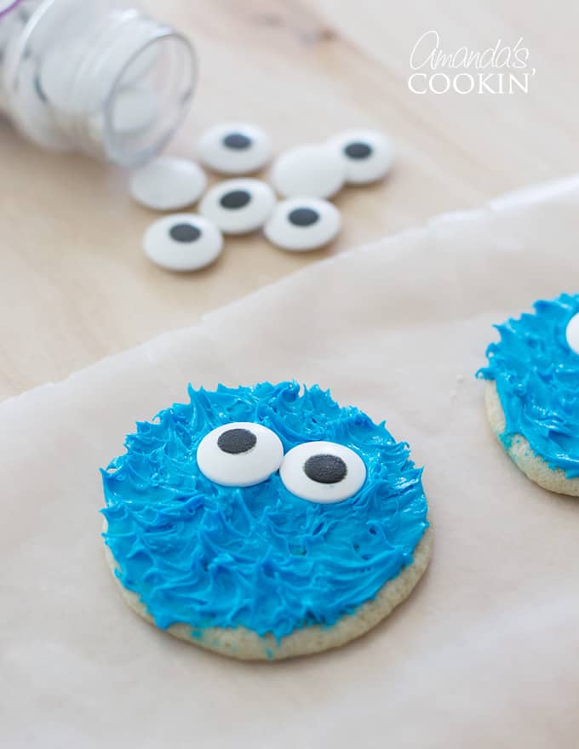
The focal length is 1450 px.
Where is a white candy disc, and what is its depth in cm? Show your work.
Pixel: (239, 454)
Edge pixels: (197, 459), (283, 449)
Span in the image = sqrt((283 - 197)**2 + (459 - 449)**2) = 87 px
True span ~ 1.9 cm
Distance from the camera = focal length * true span / span in the image = 1450 * 1.9 / 87 = 31.7 cm
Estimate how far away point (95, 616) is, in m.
0.32
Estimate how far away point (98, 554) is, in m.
0.33
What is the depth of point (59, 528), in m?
0.33
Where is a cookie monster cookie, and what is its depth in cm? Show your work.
Pixel: (266, 520)
Edge pixels: (105, 512), (429, 530)
Span in the image = sqrt((429 - 105)**2 + (530 - 512)**2) = 324 px
True span ~ 7.2 cm
Distance from the camera = focal length * true span / span in the image = 1450 * 7.2 / 324 = 32.2 cm
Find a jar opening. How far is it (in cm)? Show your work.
Pixel: (148, 100)
Edge pixels: (117, 162), (179, 35)
Span in the image = sqrt((179 - 117)**2 + (162 - 35)**2) = 141 px
True span ~ 4.1 cm
Distance from the camera = focal length * true span / span in the image = 1450 * 4.1 / 141 = 42.2 cm
